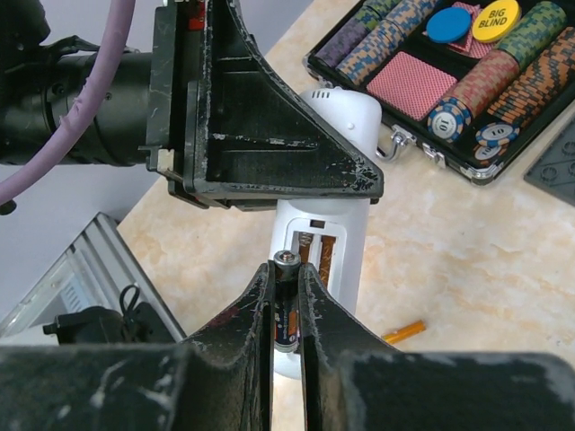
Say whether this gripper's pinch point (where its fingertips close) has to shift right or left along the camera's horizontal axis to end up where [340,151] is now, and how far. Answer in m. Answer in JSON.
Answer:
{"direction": "right", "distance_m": 0.023}

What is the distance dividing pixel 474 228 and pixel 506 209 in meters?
0.04

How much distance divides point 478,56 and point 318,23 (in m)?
0.26

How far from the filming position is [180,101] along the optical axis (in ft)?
0.56

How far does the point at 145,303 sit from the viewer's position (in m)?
0.52

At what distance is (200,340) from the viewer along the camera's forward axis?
76 mm

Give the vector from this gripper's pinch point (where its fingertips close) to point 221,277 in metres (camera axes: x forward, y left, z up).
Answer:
(0.348, 0.084, -0.057)

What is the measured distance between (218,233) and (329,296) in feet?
1.42

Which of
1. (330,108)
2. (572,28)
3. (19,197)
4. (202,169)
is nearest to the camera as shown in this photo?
(202,169)

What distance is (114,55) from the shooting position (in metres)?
0.13

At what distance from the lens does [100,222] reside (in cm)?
64.3

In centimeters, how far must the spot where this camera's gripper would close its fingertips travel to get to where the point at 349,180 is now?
5.1

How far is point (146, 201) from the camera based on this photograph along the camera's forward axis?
2.023ft

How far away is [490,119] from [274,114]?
1.035ft

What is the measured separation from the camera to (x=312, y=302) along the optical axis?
10.3 centimetres

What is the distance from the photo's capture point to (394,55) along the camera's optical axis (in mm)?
479

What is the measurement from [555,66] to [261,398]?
42.2cm

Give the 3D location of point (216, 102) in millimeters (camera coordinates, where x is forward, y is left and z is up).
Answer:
(171, 31, 49)

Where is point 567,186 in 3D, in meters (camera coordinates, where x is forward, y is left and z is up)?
(0.350, -0.261, 0.027)

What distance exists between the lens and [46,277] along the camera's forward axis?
650mm

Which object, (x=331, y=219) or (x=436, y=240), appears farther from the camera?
(x=436, y=240)

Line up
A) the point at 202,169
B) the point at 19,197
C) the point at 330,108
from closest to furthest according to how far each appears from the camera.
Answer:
the point at 202,169 < the point at 330,108 < the point at 19,197

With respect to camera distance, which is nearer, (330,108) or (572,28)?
(330,108)

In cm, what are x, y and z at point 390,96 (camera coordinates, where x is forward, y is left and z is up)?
(45.7, -12.2, 14.1)

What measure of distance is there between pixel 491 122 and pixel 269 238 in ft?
0.93

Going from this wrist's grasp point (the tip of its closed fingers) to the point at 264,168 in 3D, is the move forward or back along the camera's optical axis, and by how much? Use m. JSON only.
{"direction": "forward", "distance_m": 0.025}

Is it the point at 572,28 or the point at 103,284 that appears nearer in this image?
the point at 572,28
